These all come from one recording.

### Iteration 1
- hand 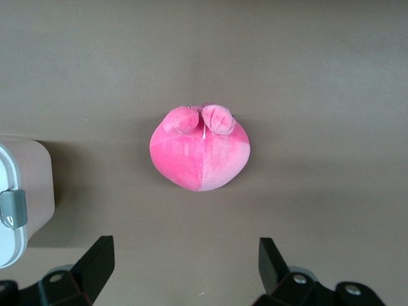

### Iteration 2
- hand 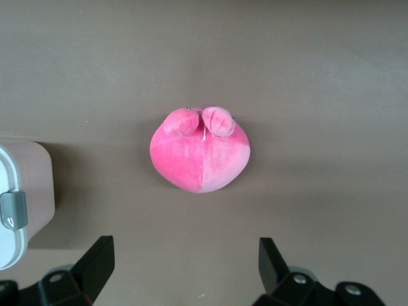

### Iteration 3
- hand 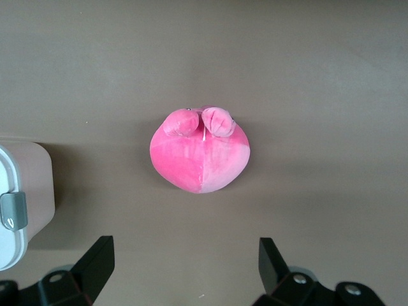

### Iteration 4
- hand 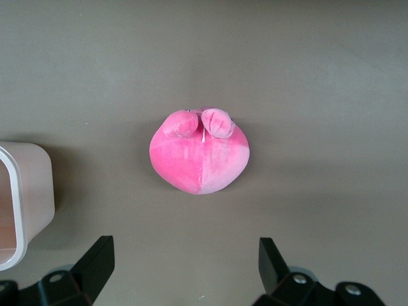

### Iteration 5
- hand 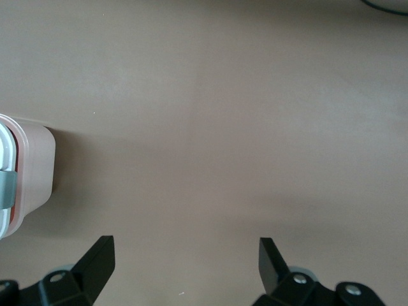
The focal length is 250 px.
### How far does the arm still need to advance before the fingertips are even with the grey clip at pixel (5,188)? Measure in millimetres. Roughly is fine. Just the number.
268

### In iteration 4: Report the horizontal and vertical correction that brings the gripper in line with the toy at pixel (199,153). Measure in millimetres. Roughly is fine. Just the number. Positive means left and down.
[-4, -32]

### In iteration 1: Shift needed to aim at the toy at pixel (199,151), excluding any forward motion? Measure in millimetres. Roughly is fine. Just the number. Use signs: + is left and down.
[-4, -36]

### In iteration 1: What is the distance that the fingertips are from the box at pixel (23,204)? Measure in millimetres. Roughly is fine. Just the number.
397

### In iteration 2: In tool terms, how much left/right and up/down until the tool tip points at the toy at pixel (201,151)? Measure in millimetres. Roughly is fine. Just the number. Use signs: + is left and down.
[-6, -36]

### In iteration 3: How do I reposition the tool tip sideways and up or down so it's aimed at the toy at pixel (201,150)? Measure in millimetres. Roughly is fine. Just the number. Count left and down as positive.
[-6, -37]

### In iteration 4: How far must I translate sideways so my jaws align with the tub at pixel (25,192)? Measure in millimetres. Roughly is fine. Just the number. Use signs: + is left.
305

